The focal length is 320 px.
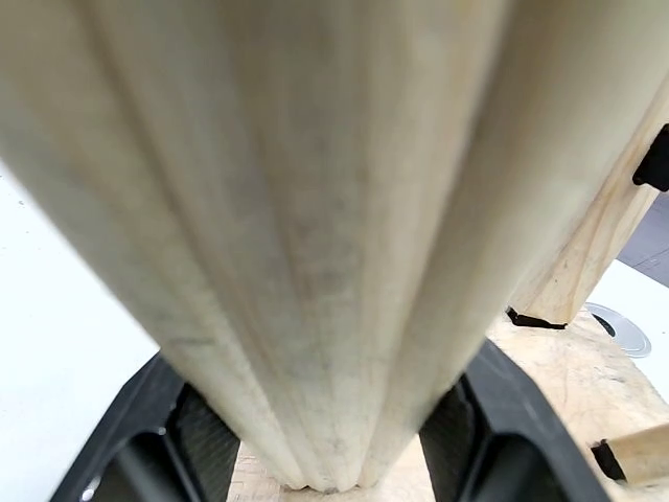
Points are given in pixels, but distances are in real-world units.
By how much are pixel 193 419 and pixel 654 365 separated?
0.855ft

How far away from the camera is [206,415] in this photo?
0.062 metres

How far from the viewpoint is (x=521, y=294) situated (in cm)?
19.0

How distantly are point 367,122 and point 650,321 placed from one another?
11.86 inches

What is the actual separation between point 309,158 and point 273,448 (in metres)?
0.064

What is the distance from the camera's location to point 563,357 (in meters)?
0.175

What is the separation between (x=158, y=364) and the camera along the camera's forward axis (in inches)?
2.49

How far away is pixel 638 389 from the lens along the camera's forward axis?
0.156 m

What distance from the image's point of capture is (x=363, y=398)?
6.1 centimetres

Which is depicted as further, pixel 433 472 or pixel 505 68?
pixel 433 472

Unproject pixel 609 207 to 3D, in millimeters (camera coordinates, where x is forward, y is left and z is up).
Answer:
(166, -146, 33)

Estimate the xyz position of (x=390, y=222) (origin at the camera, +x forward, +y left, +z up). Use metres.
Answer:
(0.041, -0.008, 0.006)

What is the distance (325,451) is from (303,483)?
0.090 feet

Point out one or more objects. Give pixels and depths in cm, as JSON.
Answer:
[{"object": "small round metal disc", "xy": [618, 326], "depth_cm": 21.9}]

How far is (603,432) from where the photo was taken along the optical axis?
13.4 centimetres

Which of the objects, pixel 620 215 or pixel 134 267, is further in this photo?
pixel 620 215

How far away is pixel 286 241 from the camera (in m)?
0.042

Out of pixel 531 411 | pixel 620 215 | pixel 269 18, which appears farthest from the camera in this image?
pixel 620 215
